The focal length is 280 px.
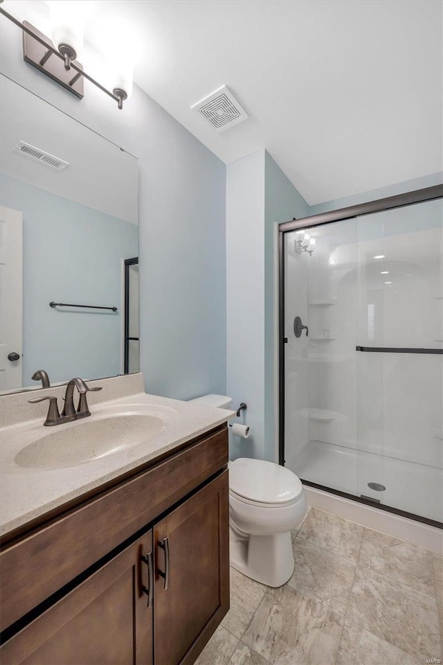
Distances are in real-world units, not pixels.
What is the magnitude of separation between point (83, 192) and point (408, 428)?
2507mm

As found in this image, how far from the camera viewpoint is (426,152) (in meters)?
1.89

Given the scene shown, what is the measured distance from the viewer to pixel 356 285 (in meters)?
2.16

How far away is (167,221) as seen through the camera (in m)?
1.53

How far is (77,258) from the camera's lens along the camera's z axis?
1127mm

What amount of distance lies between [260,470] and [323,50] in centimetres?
198

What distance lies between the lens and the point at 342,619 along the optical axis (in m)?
1.15

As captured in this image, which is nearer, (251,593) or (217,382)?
(251,593)

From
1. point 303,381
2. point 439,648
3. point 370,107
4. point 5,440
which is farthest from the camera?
point 303,381

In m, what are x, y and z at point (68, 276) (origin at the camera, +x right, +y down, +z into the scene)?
(-0.60, -0.22, 1.09)

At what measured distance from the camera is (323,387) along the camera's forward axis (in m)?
2.41

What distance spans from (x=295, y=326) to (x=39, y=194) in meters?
1.73

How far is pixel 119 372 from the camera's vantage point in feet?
4.19

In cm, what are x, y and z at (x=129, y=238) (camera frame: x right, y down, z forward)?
(-43, -44, 132)

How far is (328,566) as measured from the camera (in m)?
1.41

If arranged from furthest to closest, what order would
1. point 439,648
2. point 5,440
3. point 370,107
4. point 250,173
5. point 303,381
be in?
point 303,381 → point 250,173 → point 370,107 → point 439,648 → point 5,440

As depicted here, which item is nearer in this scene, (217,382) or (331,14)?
(331,14)

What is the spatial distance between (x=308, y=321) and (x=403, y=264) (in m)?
0.79

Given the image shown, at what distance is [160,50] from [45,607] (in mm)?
1851

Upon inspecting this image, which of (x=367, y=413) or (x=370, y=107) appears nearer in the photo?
(x=370, y=107)

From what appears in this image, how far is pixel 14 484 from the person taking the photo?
1.88 ft

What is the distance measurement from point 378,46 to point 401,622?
94.0 inches

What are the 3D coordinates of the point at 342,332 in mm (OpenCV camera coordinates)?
(985, 3, 2281)
